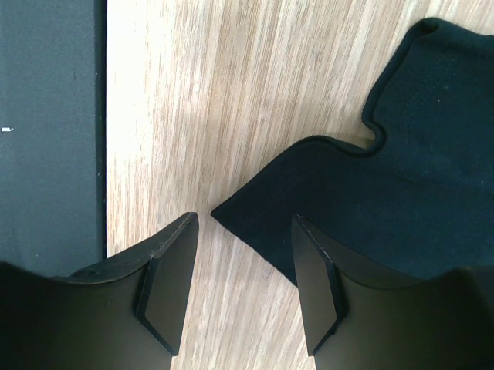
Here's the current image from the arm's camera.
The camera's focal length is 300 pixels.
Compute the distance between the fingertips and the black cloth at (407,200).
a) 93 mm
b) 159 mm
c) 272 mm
a)
